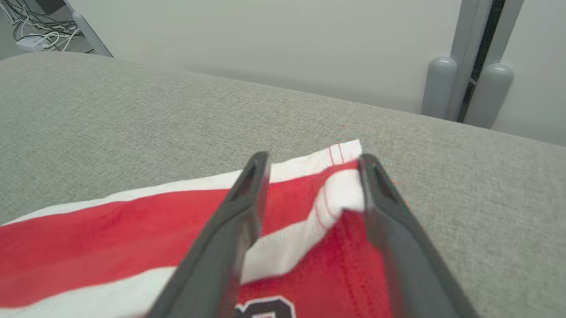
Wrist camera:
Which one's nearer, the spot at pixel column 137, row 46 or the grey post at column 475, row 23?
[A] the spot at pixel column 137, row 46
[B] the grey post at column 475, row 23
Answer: B
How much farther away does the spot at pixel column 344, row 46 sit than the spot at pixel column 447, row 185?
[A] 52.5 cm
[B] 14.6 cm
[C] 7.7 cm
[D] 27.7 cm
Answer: D
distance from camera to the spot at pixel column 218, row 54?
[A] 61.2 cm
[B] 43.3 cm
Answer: A
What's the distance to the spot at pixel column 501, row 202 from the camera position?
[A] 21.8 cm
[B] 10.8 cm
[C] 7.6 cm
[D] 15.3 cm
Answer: D
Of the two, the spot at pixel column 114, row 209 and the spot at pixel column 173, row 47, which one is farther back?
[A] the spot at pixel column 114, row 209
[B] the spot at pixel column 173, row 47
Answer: B
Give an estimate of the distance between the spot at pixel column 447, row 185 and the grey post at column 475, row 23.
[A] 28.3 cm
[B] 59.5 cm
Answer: A
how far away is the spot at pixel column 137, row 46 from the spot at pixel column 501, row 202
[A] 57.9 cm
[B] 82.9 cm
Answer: B
